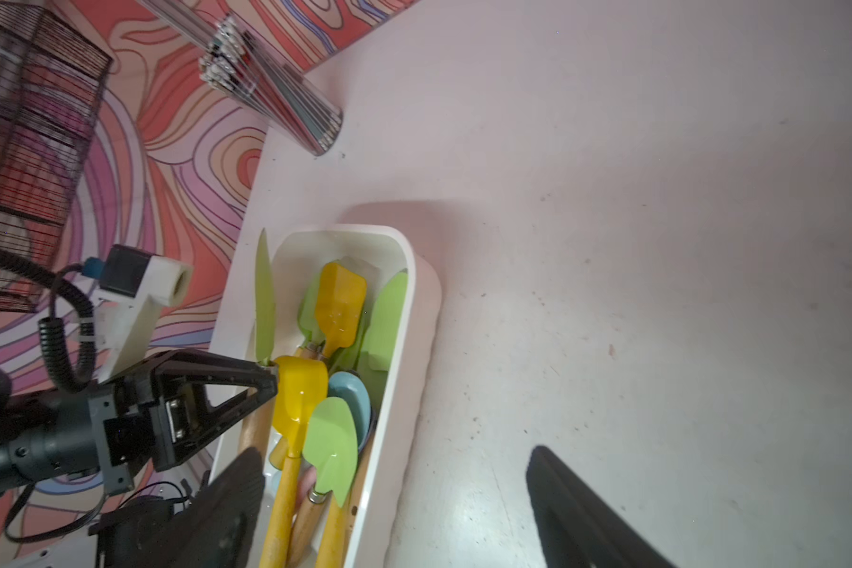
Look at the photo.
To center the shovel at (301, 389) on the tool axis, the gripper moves 4.0 inches to the left and 6.2 inches down.
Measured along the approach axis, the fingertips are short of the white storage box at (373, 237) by 8.9 inches.
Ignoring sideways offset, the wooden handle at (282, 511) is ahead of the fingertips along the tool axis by 5.1 inches.
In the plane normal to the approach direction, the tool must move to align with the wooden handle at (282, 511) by 4.5 inches to the left and 9.8 inches down.
